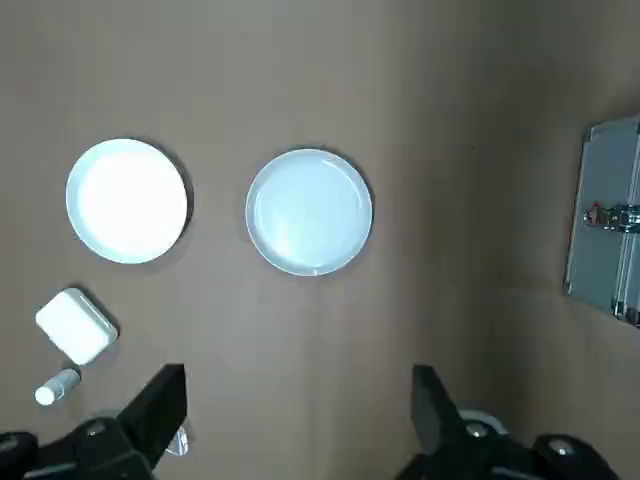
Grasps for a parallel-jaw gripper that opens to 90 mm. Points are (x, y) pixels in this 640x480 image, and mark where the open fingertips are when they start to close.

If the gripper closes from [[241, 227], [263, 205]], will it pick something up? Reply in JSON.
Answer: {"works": false, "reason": "slips"}

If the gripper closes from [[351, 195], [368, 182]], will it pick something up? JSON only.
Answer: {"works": true}

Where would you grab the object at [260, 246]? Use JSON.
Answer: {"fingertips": [[353, 209], [374, 206]]}

